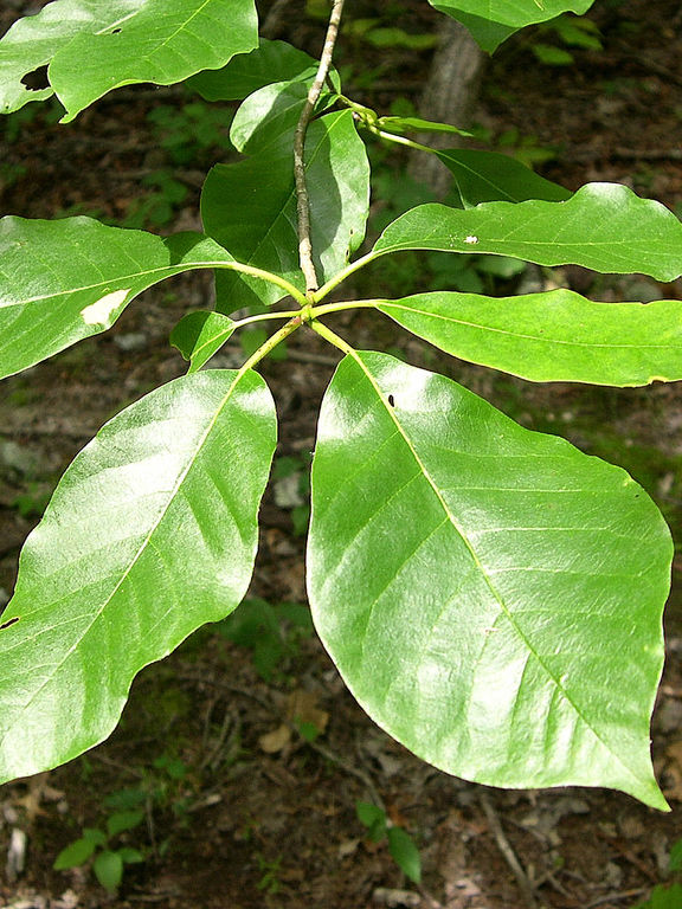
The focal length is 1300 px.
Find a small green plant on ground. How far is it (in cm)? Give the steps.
Position in the image: (268, 632)
Endpoints: (218, 630), (309, 634)
Size in pixels = √((309 − 218)² + (634 − 630)²) = 91 px
Physical size ≈ 10.0 cm
Depth = focal length × physical size / size in pixels = 1300 × 10.0 / 91 = 142.9 cm
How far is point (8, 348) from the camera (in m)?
0.691
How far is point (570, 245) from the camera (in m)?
0.711
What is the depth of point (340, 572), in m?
0.635
